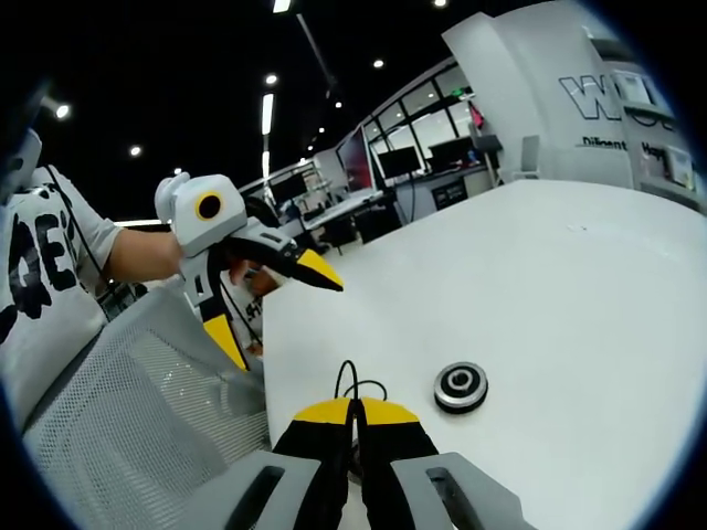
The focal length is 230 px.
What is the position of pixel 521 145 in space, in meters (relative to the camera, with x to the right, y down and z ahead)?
(1.535, -1.259, 1.470)

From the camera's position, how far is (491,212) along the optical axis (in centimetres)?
52.9

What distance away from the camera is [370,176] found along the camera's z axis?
0.662m

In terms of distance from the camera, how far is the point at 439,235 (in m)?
0.501

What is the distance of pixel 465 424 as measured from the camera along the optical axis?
134 millimetres

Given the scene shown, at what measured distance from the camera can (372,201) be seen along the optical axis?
0.715m

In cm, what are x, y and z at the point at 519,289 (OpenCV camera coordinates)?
(20.2, 1.0, 23.7)

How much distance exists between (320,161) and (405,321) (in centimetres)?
494.0

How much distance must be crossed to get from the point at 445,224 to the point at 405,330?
402 mm

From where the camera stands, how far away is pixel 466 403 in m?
0.135

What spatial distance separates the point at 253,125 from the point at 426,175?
2660 mm

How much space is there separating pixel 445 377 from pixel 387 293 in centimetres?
20.4

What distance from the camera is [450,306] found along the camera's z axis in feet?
0.881

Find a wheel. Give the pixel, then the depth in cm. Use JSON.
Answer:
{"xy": [458, 384], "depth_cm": 15.0}

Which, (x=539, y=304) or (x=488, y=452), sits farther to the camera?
(x=539, y=304)

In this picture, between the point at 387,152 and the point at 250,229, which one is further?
the point at 387,152

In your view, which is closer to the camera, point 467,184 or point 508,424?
point 508,424

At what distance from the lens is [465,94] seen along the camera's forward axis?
6.953 feet
